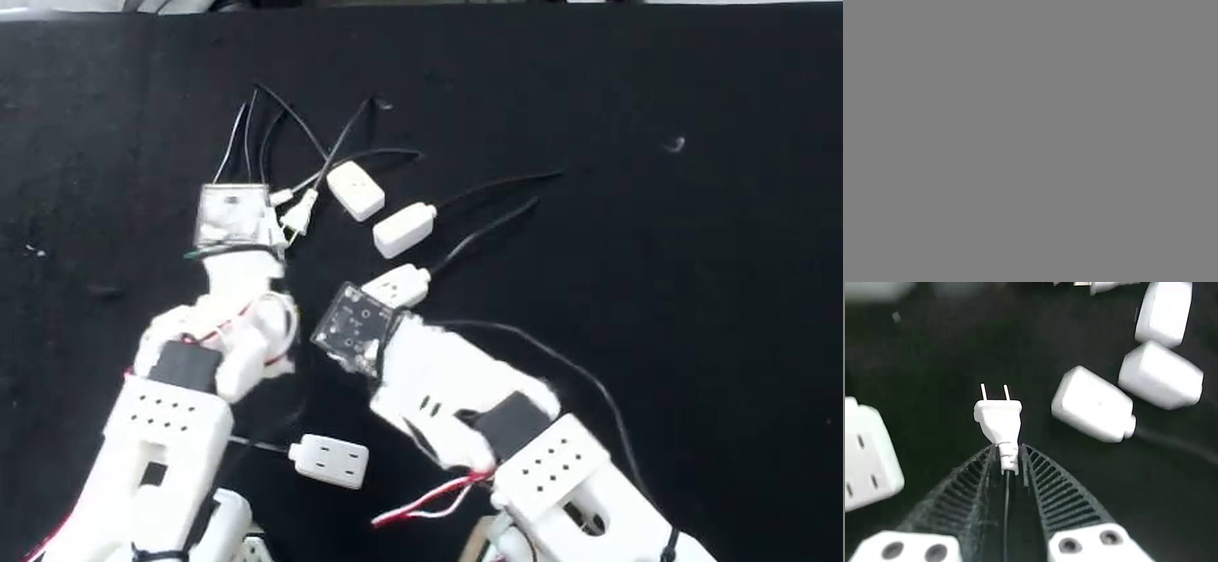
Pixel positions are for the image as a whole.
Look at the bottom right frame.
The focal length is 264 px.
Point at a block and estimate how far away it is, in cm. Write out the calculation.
Location: (868, 458)
Edges: (874, 409), (874, 502)
Size in the image = 502 − 409 = 93 px
Physical size ≈ 4.9 cm
Depth = focal length × physical size / size in the image = 264 × 4.9 / 93 = 13.9 cm
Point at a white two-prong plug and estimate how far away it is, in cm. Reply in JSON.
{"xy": [997, 419], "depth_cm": 12.7}
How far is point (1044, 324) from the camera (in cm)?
19.0
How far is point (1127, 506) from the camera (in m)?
0.186
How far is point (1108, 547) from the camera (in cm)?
7.0
